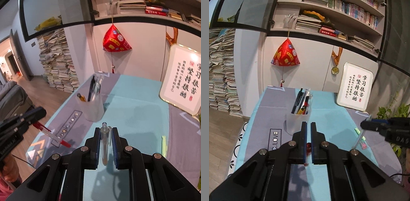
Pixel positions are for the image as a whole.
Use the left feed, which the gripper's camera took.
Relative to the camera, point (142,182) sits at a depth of 3.8 cm.
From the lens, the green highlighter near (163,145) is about 19.9 cm away.
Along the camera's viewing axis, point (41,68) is 207.7 cm out.
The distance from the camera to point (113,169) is 19.3 cm.
